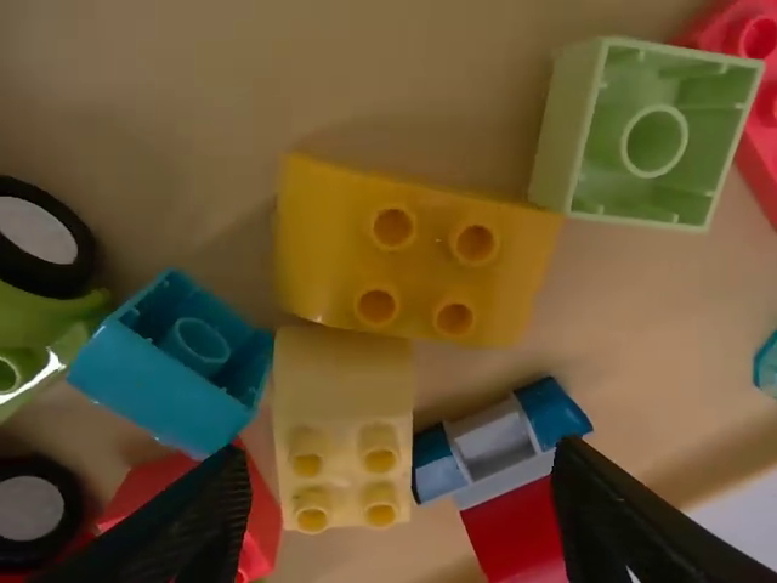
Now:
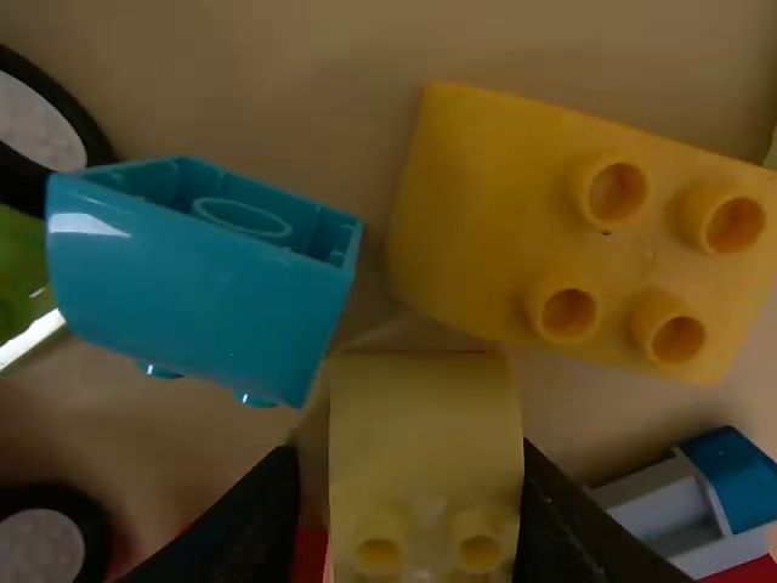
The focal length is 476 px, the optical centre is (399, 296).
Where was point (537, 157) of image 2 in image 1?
[338, 208]
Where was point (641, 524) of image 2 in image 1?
[481, 446]
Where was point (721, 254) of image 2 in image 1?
[471, 261]
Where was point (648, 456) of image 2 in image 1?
[496, 403]
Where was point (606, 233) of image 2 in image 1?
[392, 253]
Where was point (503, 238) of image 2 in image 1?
[326, 261]
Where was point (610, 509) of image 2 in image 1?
[458, 437]
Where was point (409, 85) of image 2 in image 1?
[271, 154]
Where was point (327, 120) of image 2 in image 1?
[217, 183]
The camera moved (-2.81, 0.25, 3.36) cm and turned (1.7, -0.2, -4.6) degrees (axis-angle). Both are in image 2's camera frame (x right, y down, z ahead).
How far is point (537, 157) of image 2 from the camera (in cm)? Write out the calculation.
Same point in image 1: (338, 208)
Lens distortion: small
With the camera's turn undone = (338, 208) rotated by (-1.7, 0.2, 4.6) degrees = (347, 218)
Shift in x = 347 − 537 = -190 px
Pixels from centre = 347 − 399 = -52 px
Depth = (focal length × move right − pixels from centre × move ahead) ÷ shift = (476 × (-2.81) − (-52) × 3.36) ÷ (-190) = (-1337.56 − (-174.72)) ÷ (-190) = -1162.84 ÷ (-190) = 6.1 cm
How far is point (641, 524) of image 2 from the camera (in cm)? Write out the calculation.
Same point in image 1: (481, 446)
Lens distortion: small
With the camera's turn undone = (481, 446) rotated by (-1.7, 0.2, 4.6) degrees = (471, 468)
Shift in x = 471 − 641 = -170 px
Pixels from centre = 471 − 399 = 72 px
Depth = (focal length × move right − pixels from centre × move ahead) ÷ shift = (476 × (-2.81) − 72 × 3.36) ÷ (-170) = (-1337.56 − 241.92) ÷ (-170) = -1579.48 ÷ (-170) = 9.3 cm
